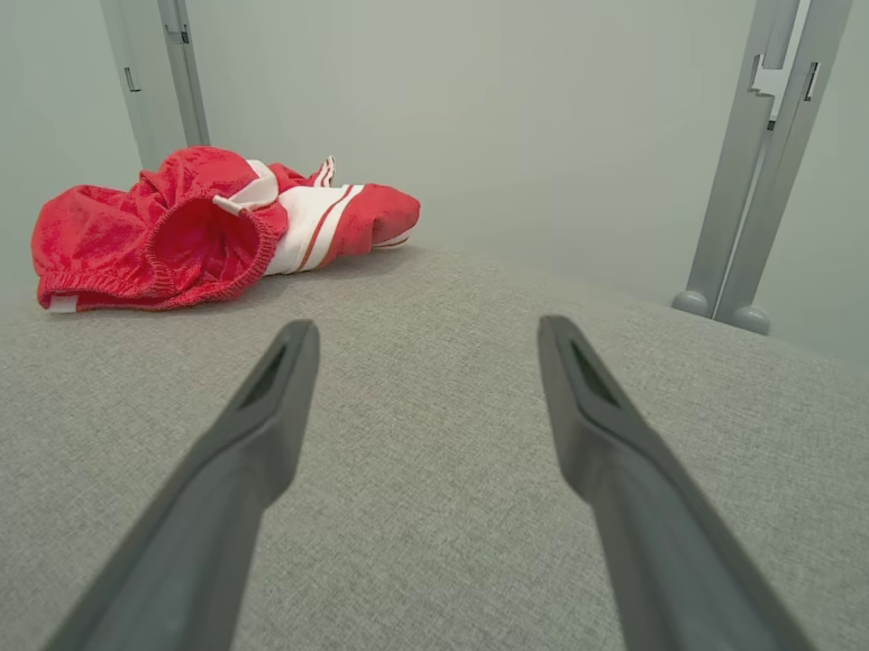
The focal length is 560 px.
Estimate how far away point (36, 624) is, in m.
0.199
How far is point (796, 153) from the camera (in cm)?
54.5
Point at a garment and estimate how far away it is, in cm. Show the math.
Position in the image: (194, 229)
Opposite edges: (32, 253), (401, 191)
Size in the image = √((401 - 32)² + (253 - 191)²) = 374 px
Actual size ≈ 27.9 cm
Depth = focal length × actual size / size in the image = 560 × 27.9 / 374 = 41.8 cm
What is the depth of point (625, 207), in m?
0.675
